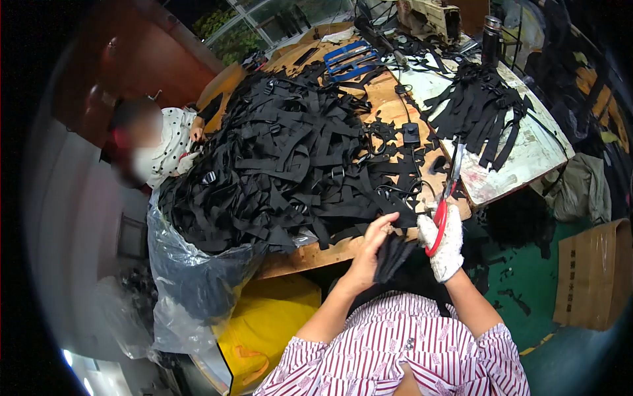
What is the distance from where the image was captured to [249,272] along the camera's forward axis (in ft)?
1.769

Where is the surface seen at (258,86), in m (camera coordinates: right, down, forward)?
(-0.282, -0.422, 0.619)

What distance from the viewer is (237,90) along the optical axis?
104.9 cm

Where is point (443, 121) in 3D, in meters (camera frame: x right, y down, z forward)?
(0.311, -0.235, 0.497)

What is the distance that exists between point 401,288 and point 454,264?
8.50 inches

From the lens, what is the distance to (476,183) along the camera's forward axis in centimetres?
42.7

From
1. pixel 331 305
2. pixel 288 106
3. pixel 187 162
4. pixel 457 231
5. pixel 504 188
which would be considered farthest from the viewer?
pixel 187 162

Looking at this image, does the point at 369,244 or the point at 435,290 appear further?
the point at 435,290

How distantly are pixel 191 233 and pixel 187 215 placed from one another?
5.3 centimetres

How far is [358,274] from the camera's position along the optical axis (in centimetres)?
33.7

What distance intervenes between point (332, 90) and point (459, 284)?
2.004 ft

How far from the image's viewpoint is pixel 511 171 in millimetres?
386

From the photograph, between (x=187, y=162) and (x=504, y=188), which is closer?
(x=504, y=188)

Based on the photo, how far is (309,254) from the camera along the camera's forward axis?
22.01 inches

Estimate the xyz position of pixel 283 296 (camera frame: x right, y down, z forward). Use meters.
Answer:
(-0.267, 0.478, 0.928)

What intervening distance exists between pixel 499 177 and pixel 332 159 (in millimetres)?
463

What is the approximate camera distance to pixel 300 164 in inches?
19.49

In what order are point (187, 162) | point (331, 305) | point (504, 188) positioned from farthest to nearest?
point (187, 162), point (504, 188), point (331, 305)

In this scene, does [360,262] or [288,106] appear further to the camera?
[288,106]

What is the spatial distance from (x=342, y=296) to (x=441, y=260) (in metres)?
0.187

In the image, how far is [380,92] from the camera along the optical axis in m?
0.636

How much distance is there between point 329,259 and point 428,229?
29.7 centimetres

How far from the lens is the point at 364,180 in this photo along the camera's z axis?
0.497m
